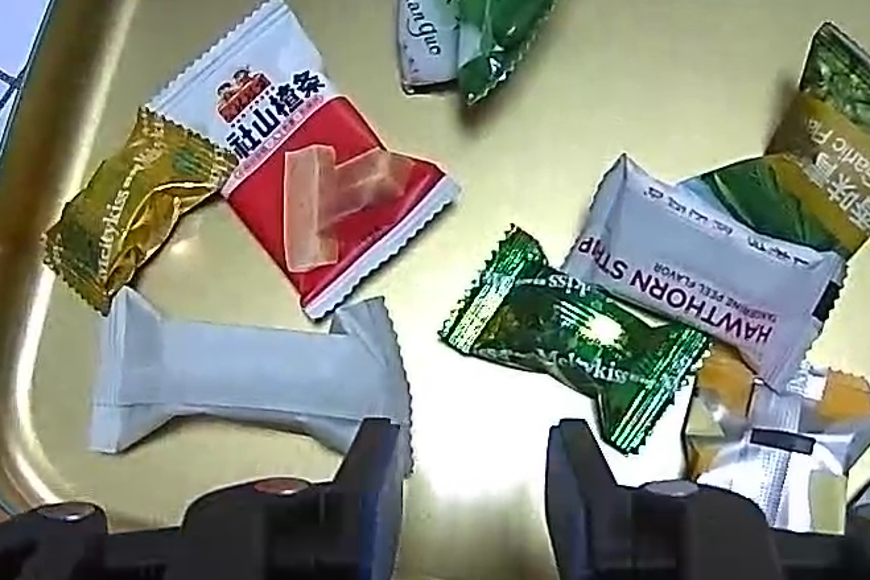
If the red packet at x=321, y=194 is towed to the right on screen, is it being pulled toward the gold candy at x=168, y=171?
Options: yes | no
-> no
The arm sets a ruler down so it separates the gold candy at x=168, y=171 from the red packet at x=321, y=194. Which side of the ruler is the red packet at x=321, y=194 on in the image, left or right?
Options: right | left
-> right
